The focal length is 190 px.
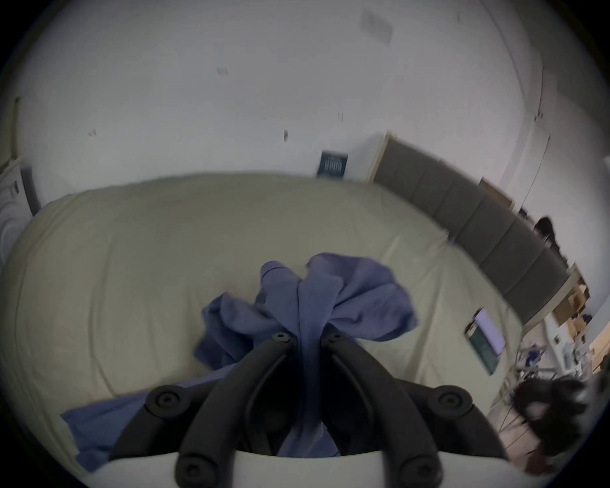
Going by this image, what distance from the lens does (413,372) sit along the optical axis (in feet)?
0.818

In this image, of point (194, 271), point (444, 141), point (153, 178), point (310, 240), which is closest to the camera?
point (194, 271)

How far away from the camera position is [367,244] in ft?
1.675

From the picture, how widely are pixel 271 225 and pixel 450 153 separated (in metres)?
1.874

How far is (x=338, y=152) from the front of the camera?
3.189 feet

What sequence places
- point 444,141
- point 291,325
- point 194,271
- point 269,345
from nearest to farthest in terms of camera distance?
1. point 269,345
2. point 291,325
3. point 194,271
4. point 444,141

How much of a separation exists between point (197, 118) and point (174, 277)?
2.279 feet

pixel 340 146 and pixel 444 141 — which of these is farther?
pixel 444 141

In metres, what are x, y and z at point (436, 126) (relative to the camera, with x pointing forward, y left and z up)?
(1.048, -1.033, 0.932)

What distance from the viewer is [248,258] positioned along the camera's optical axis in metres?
0.385

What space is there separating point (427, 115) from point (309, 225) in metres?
1.316

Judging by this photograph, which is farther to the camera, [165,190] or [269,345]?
[165,190]

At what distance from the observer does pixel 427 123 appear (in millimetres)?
1009

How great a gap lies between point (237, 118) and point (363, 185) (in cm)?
70.5

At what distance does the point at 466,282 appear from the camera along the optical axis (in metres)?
0.456

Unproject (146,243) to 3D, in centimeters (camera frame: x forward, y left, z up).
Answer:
(34.2, 37.4, 0.1)

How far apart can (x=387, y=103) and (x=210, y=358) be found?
52.20 inches

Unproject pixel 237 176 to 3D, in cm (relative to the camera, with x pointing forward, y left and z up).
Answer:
(72.1, 28.3, 28.3)

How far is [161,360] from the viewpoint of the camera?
0.188m

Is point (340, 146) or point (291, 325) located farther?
point (340, 146)

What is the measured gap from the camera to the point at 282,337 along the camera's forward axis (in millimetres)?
93

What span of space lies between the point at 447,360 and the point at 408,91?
1.374 metres

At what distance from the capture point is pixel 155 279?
28.4 cm
